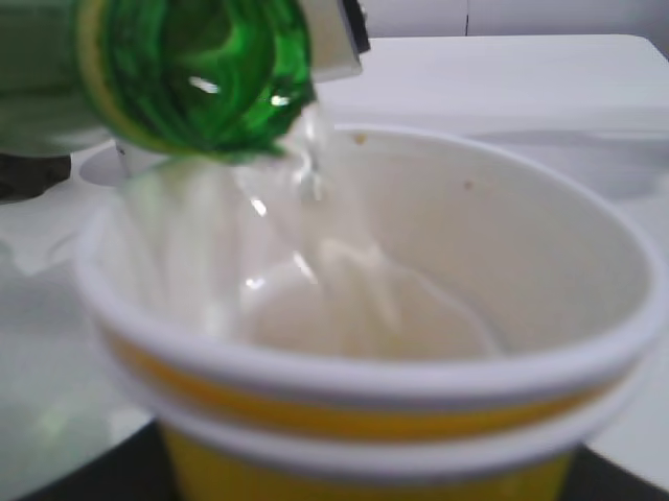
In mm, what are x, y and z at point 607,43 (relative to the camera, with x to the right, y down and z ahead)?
(271, -188, 514)

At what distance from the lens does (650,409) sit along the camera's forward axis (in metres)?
0.171

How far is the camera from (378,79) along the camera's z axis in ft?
1.551

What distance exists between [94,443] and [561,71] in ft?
1.486

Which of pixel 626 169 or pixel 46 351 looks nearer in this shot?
pixel 46 351

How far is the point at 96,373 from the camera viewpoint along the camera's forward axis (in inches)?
7.91

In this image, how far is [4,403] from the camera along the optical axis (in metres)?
0.192

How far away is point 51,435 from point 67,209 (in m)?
0.167

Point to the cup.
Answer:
(366,418)

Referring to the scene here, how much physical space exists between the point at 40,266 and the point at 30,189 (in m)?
0.082

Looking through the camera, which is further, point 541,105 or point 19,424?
point 541,105

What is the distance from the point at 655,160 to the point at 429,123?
5.76 inches

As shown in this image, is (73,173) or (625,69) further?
(625,69)

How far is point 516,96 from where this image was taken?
41.7 centimetres

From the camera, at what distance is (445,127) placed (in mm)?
375

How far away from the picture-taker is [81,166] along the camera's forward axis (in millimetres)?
356

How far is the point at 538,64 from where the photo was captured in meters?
0.478

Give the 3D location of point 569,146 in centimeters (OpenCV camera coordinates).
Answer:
(15.2, -5.6, 33.5)
